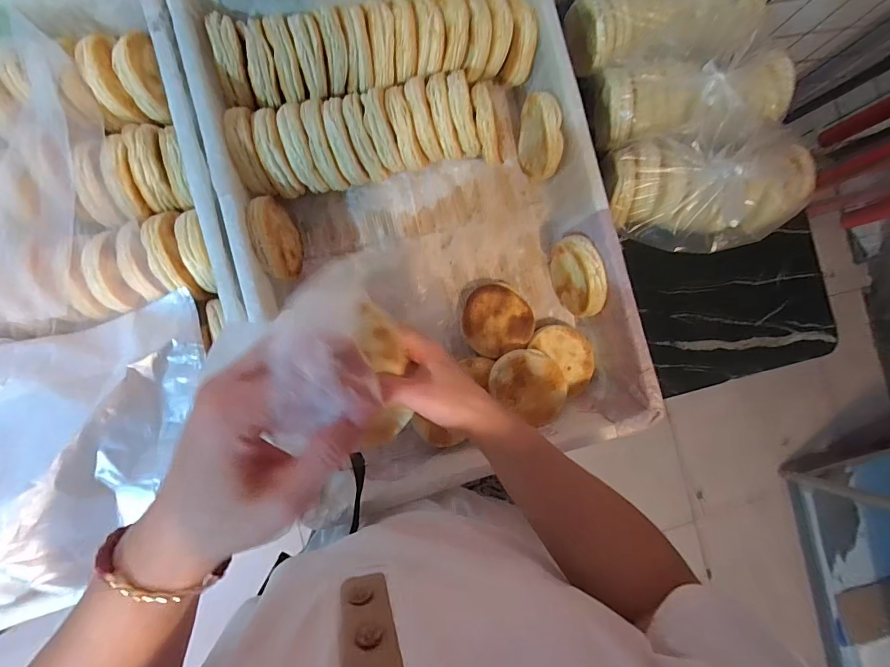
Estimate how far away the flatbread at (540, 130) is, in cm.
52.3
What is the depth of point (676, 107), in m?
0.506
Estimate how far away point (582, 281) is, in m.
0.510
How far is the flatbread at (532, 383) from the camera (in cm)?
51.7
